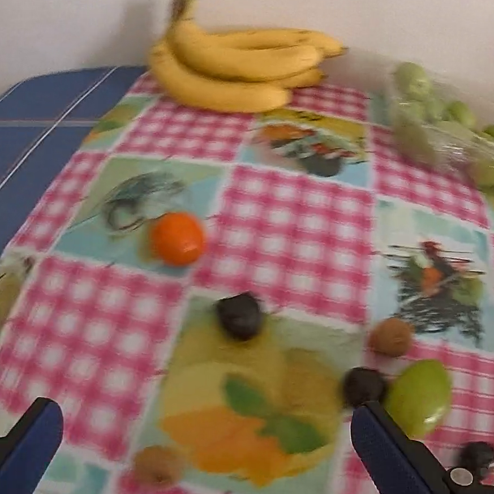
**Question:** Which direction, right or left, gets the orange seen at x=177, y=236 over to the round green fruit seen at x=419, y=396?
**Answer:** right

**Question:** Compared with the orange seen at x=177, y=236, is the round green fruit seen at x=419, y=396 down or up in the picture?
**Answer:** down

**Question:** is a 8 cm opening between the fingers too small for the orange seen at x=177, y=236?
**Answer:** no

